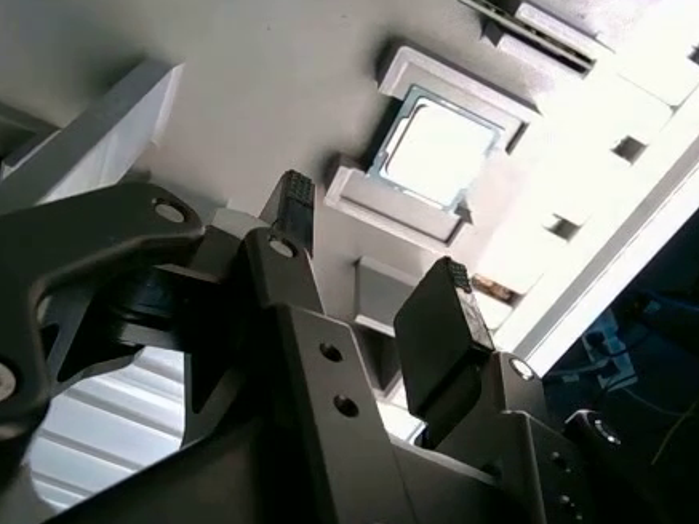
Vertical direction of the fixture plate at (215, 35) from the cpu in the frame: up
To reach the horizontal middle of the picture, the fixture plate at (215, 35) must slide right.
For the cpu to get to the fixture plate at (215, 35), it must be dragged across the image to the left.
